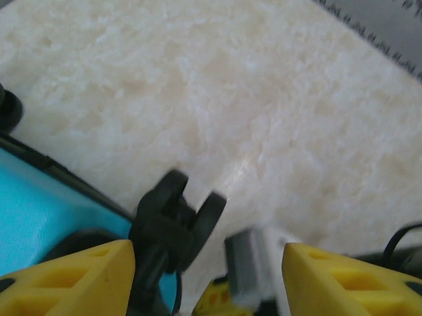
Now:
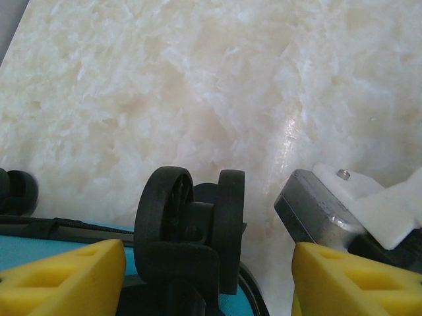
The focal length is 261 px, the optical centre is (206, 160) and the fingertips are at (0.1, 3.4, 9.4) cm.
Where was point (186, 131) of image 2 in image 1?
[168, 127]
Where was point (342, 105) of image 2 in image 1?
[289, 163]
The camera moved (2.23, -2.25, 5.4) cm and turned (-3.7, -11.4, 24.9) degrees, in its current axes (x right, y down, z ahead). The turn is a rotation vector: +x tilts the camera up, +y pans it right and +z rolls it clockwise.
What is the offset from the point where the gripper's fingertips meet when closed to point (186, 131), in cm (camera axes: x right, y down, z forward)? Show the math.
Match in image 1: (168, 127)
Lens distortion: small
With the camera's turn undone = (168, 127) rotated by (3.7, 11.4, -24.9) degrees = (205, 119)
Parallax in x = 205 - 186 = 19 px
Pixels from centre = 205 - 206 = -1 px
Depth = (focal length * move right - pixels from centre * move ahead) / parallax = (261 * 2.23 - (-1) * 5.4) / 19 = (582.03 - (-5.4)) / 19 = 587.43 / 19 = 30.9 cm
Right of the camera = (x - centre x) * depth / focal length = (186 - 206) * 30.9 / 261 = -2.4 cm
Down from the camera = (y - centre y) * depth / focal length = (131 - 160) * 30.9 / 261 = -3.4 cm
Offset = (right, down, depth) - fingertips = (-2.4, -3.4, 30.9) - (0.1, 3.4, 9.4) = (-2.5, -6.8, 21.5) cm
Would the fingertips close on that exact spot? no
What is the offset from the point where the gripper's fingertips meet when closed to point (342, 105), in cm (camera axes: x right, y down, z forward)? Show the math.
Match in image 1: (289, 163)
Lens distortion: small
With the camera's turn undone = (289, 163) rotated by (3.7, 11.4, -24.9) degrees = (339, 96)
Parallax in y = 96 - 105 = -9 px, too small to triangulate
Estimated depth ≈ 28.6 cm
Right of the camera ≈ 15.1 cm
Down from the camera ≈ -6.1 cm
Offset = (right, down, depth) - fingertips = (15.1, -6.1, 28.6) - (0.1, 3.4, 9.4) = (15.0, -9.5, 19.2) cm
Would the fingertips close on that exact spot? no
